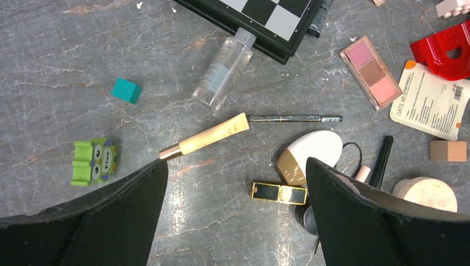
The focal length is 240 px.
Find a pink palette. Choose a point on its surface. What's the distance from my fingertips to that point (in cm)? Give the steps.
Where the fingertips would meet: pixel (235, 163), depth ≈ 14.9 cm
Pink palette: pixel (361, 57), depth ≈ 35.3 cm
Ahead = object depth - fingertip depth = 35.3 - 14.9 = 20.4 cm
Right of the fingertips ≈ 18.4 cm
Down from the fingertips ≈ -13.1 cm
Straight-line distance = sqrt(ahead^2 + right^2 + down^2) = sqrt(20.4^2 + 18.4^2 + (-13.1)^2) = 30.4 cm
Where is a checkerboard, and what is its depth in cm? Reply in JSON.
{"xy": [278, 14], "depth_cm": 31.0}
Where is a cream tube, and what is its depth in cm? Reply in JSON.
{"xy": [234, 126], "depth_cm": 32.5}
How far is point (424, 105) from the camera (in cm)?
36.5
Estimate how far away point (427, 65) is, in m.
0.361
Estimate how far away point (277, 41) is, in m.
0.309
